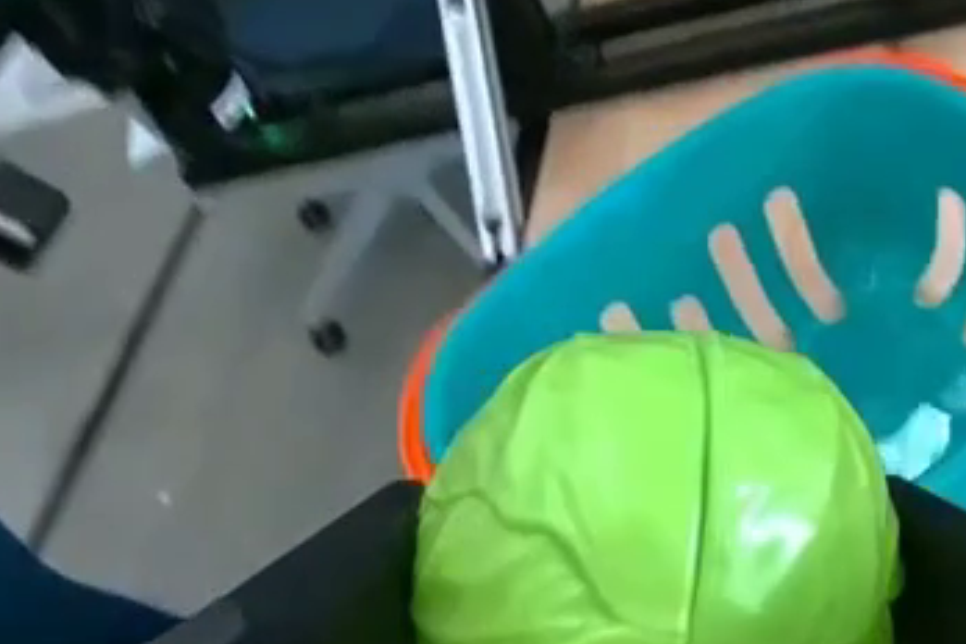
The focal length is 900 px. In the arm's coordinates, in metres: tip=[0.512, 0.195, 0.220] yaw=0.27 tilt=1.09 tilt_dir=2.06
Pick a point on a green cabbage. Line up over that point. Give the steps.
Green cabbage: pixel (656, 556)
Going straight down, the gripper lands at: (654, 518)
Offset right in the image ≈ 0.006 m
Offset up in the image ≈ -0.016 m
Image right, in the arm's axes = (cos(yaw), sin(yaw)) = (cos(0.27), sin(0.27)) = (0.964, 0.267)
Image up, in the arm's axes = (-sin(yaw), cos(yaw)) = (-0.267, 0.964)
Move = offset right * image right + offset up * image up = 0.006 * (0.964, 0.267) + (-0.016) * (-0.267, 0.964) = (0.010, -0.014) m
Goal = tip + move = (0.512, 0.195) + (0.010, -0.014) = (0.522, 0.181) m
Distance to move = sqrt(0.010^2 + (-0.014)^2) = 0.017 m
Lined up before moving (within 0.02 m)? 0.017 < 0.02, so yes
